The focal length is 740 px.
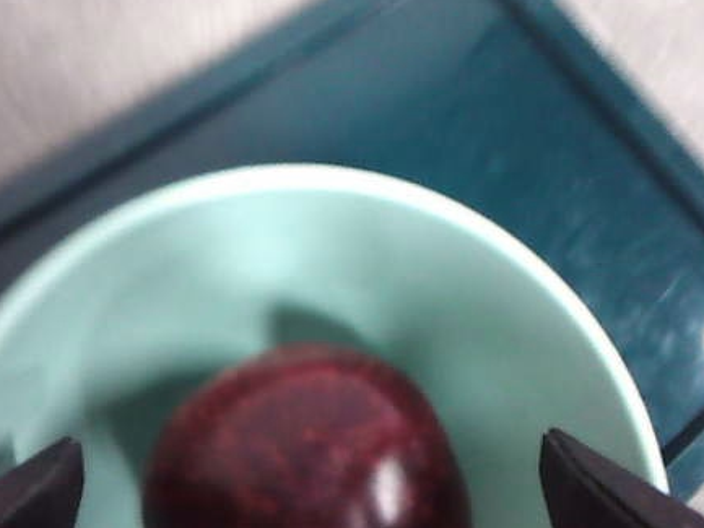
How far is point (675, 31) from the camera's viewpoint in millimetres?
234

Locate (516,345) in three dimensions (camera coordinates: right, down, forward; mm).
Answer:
(32, 16, 144)

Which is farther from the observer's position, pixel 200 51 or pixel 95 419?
pixel 200 51

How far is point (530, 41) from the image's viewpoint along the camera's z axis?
218mm

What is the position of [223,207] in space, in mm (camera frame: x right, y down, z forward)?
(-23, -10, 132)

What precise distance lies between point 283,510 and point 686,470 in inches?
4.74

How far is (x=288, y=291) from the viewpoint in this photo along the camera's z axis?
0.166 meters

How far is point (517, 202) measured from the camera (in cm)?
20.2

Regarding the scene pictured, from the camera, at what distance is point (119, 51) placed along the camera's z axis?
0.193 metres

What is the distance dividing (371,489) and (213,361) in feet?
0.213

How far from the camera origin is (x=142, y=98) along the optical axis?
7.50 inches

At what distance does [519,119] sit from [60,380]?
140mm

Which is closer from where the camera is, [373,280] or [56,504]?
[56,504]

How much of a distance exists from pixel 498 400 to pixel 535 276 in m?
0.033

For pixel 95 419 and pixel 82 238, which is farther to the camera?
pixel 95 419

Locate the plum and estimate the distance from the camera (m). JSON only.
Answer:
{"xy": [312, 506], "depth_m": 0.114}

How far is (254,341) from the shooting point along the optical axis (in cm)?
17.3

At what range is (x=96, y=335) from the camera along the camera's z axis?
139 mm
